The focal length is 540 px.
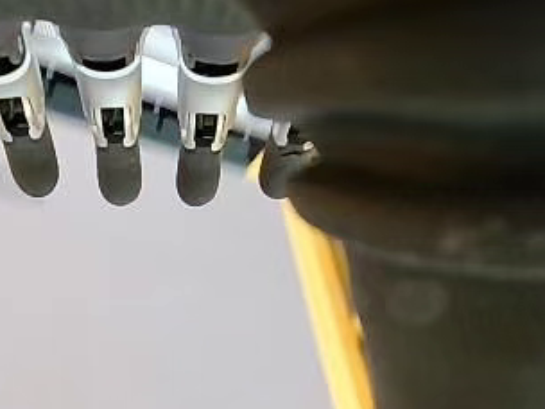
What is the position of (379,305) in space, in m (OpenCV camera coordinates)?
(0.013, 0.013, 0.068)

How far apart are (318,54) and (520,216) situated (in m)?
0.02

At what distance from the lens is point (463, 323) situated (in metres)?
0.06

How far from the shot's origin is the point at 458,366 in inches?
2.53

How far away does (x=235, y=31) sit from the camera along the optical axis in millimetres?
76

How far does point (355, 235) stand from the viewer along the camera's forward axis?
2.52 inches

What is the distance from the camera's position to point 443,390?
6.6 cm

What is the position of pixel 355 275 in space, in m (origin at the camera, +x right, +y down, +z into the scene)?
(0.011, 0.009, 0.072)

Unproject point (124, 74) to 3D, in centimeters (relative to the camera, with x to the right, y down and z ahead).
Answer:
(-4.4, -3.9, 16.3)

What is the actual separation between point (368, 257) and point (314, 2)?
0.094 feet

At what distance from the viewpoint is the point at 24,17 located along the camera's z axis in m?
0.07

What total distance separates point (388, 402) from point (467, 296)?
21 mm

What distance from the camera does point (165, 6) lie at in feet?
0.23

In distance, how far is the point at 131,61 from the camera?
161 millimetres

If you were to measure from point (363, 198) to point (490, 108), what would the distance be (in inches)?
0.61

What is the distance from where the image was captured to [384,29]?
5.3cm
